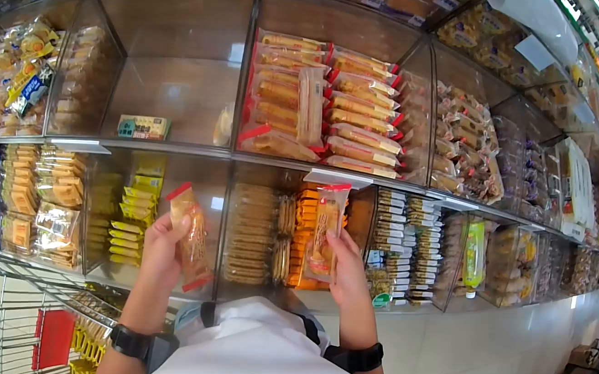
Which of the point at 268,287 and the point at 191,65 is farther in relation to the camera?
the point at 268,287

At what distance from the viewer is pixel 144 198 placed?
2.055 ft

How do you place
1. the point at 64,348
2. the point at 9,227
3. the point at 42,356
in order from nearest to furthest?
the point at 9,227, the point at 42,356, the point at 64,348

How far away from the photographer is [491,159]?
0.541 metres

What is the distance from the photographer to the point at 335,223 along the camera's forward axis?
1.347ft

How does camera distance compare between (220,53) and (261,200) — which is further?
(261,200)

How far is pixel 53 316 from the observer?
513mm

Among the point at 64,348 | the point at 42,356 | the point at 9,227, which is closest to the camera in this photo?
the point at 9,227

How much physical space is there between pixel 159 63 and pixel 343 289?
1.953 ft

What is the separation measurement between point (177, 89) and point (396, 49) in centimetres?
48.2

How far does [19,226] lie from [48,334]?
373mm

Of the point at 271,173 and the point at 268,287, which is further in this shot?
the point at 271,173

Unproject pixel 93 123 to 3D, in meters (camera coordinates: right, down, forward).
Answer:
(-0.426, -0.153, 0.470)

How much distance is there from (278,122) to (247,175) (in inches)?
9.23

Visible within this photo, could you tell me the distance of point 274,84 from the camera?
0.454 meters

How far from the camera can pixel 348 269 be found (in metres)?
0.369

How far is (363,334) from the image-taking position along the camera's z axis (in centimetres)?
35.6

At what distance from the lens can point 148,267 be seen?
30.8cm

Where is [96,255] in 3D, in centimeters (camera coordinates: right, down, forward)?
(-48.6, 15.6, 53.2)

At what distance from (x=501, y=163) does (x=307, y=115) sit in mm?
492

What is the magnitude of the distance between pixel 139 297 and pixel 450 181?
546mm

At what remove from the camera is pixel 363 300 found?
14.13 inches

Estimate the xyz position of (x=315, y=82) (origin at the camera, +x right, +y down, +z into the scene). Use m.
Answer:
(0.031, -0.173, 0.445)
